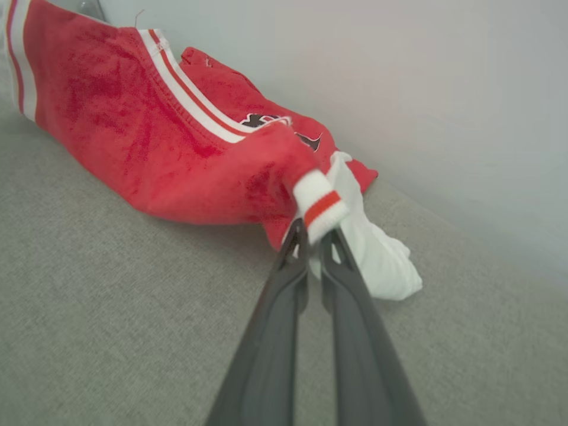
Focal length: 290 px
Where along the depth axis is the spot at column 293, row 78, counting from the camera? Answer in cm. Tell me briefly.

The estimated depth of the spot at column 293, row 78 from the camera is 49.4cm.

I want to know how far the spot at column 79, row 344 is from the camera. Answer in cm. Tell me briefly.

Measured from the camera, the spot at column 79, row 344 is 18.2cm away.

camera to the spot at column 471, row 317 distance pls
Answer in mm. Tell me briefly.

The spot at column 471, row 317 is at a depth of 221mm.

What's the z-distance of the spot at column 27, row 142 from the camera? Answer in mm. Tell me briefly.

The camera sees the spot at column 27, row 142 at a depth of 281mm.

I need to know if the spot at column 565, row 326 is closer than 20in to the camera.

Yes

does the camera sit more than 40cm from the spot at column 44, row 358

No

